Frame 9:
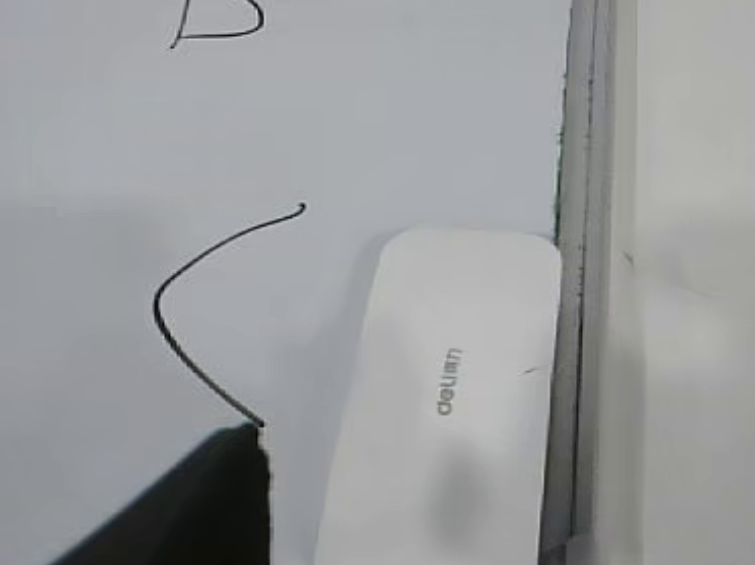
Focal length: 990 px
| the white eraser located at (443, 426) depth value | 11.2 in |
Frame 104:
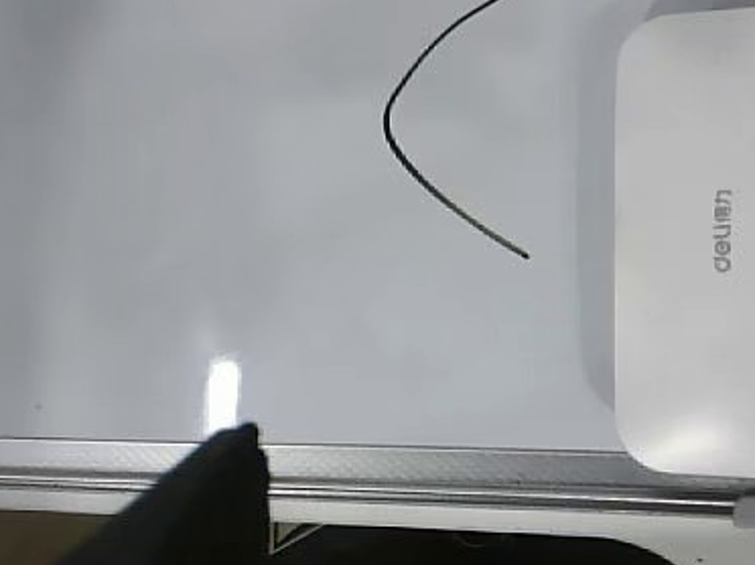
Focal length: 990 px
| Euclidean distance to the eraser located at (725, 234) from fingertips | 6.3 in |
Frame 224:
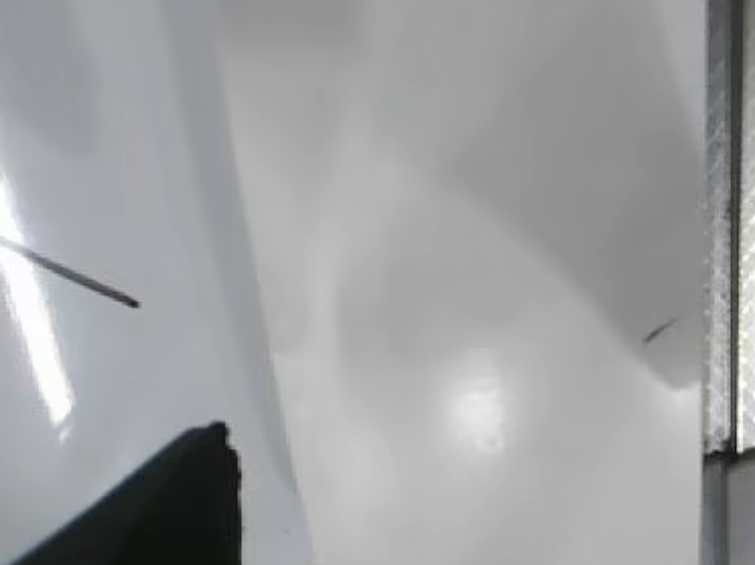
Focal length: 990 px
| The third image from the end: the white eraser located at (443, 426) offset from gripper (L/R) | 0.7 in to the left |
